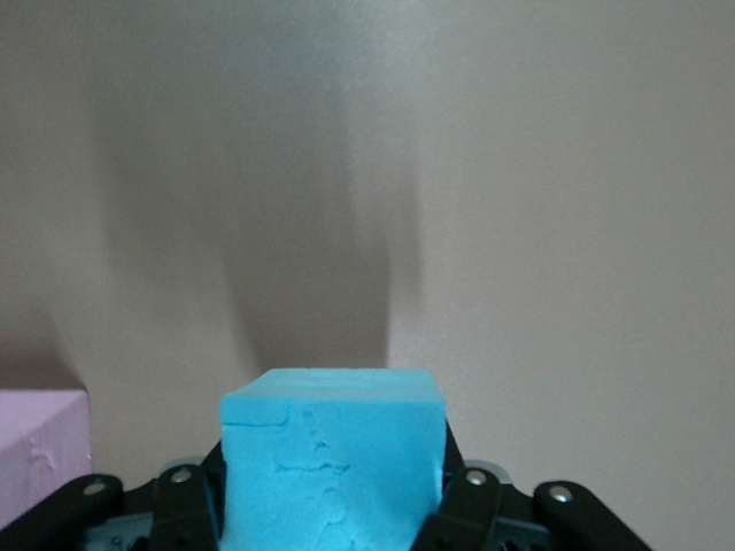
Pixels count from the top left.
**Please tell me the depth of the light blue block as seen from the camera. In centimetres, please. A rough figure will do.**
12 centimeters.

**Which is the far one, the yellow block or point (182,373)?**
Yellow block not found.

